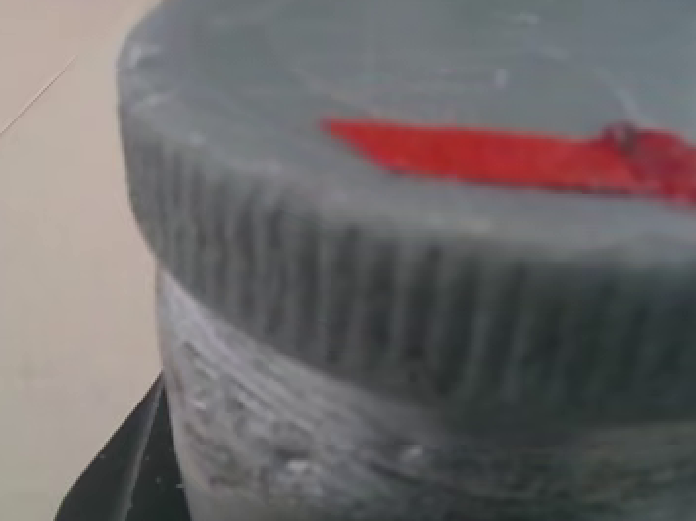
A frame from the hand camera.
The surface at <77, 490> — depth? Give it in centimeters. About 6.6 cm from the camera.
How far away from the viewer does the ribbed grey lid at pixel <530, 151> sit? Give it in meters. Looks like 0.052 m.
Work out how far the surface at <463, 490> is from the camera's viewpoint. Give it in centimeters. I'd estimate 5.6 cm.
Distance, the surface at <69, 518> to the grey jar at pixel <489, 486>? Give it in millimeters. Somewhere around 35 mm.
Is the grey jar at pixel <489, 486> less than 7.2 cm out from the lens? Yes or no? yes
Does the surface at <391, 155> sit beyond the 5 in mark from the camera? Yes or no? no
